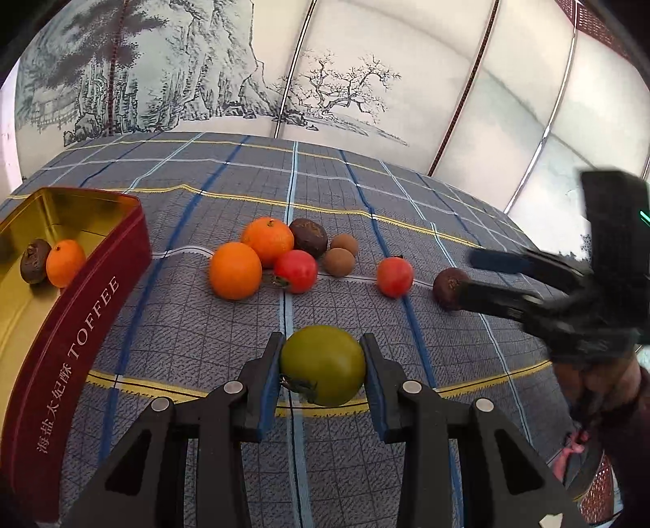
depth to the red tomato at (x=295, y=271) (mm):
167
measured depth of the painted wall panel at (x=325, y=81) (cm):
50.0
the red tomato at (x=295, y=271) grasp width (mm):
27
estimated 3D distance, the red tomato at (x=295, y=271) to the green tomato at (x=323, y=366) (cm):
8.7
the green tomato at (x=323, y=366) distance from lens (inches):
3.6
